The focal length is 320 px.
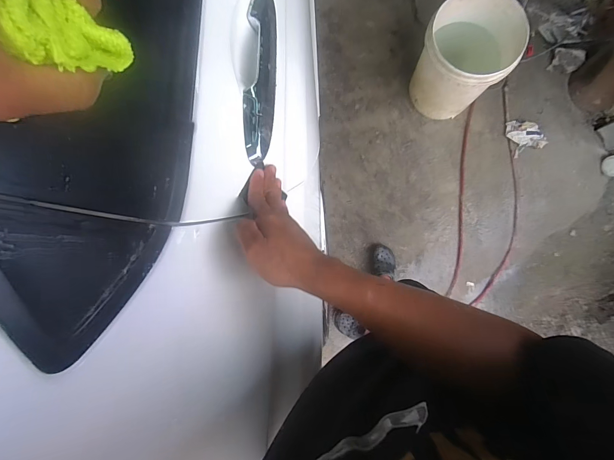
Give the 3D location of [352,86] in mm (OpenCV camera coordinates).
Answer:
(208, -644, 1415)

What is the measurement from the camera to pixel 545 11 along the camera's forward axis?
1386 millimetres

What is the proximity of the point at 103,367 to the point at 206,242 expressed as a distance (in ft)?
0.471

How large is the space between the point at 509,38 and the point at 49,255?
4.487ft

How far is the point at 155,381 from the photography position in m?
0.297

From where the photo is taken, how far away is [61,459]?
9.29 inches

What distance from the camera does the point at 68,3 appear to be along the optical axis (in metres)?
0.143

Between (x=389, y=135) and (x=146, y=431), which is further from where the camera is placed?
(x=389, y=135)

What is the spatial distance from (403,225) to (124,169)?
1.222 meters

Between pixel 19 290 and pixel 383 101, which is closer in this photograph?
pixel 19 290

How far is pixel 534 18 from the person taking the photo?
136.9cm

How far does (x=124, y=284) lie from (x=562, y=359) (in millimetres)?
381

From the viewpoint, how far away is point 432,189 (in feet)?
4.492

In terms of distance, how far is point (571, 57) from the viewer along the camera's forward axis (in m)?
1.310

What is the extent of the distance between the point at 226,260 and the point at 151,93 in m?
0.189

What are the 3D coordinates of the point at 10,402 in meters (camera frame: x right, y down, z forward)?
(-0.192, 0.112, 0.213)

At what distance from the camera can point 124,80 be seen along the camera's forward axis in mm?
303

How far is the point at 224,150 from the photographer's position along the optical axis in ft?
1.242

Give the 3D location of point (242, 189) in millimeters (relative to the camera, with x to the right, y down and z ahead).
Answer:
(-78, -49, 392)

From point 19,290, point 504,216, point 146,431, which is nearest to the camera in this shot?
point 19,290

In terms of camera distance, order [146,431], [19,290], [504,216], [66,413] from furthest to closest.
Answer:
[504,216], [146,431], [66,413], [19,290]

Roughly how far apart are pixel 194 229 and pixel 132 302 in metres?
0.091

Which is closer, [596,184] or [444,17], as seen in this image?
[444,17]
